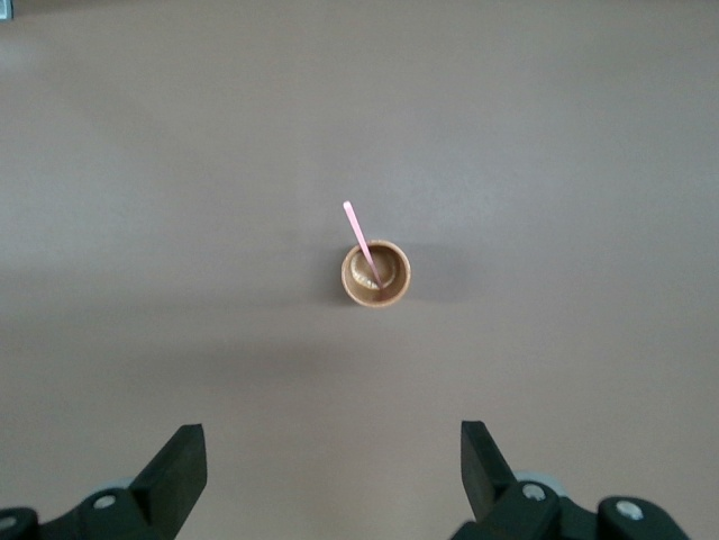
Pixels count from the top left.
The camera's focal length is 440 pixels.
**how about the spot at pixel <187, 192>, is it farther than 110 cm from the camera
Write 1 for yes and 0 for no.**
0

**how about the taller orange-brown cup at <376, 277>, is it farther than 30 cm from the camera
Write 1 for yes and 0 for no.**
1

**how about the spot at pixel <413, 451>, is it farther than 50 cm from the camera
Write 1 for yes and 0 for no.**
1

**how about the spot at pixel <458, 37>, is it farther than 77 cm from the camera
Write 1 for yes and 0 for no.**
0

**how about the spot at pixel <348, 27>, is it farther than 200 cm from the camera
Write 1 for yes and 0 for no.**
0

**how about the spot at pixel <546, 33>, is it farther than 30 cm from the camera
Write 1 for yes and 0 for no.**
1

